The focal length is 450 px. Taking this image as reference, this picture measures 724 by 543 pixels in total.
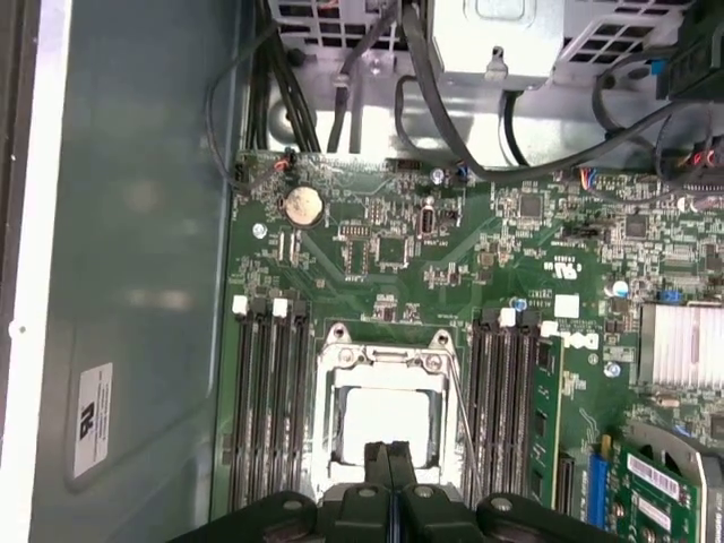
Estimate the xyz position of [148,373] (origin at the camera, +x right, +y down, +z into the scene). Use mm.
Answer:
(-79, 36, 167)

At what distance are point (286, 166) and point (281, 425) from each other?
136 millimetres

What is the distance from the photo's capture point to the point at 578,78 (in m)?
0.261

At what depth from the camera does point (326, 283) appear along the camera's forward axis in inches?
9.58

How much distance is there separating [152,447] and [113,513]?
0.028 m

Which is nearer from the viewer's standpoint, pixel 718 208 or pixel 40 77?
pixel 40 77

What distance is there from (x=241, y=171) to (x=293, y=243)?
0.155 feet

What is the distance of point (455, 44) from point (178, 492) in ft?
0.733

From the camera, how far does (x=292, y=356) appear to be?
0.789 ft

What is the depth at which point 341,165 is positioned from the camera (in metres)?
0.245

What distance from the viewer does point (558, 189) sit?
244 millimetres

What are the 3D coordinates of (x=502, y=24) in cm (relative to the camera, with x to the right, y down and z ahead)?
(5.2, -9.3, 16.4)

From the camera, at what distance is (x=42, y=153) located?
0.093 m

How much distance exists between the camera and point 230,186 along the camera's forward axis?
244 mm

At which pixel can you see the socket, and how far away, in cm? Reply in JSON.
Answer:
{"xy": [337, 368], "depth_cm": 23.6}

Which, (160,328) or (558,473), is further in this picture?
(558,473)

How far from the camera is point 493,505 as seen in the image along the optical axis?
10.6 cm
